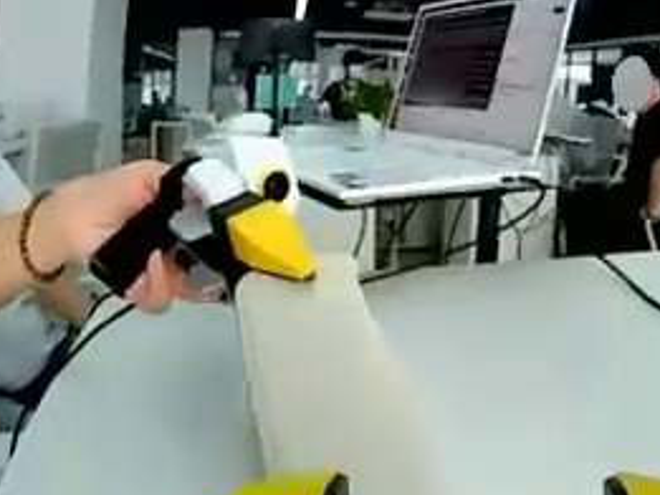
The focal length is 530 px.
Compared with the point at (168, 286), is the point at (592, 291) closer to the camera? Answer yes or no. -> No.
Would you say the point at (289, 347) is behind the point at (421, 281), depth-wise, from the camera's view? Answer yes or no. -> No.
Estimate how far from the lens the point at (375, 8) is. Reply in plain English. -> I'd say 517.8 cm.
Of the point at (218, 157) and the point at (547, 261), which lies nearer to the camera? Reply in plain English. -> Closer: the point at (218, 157)
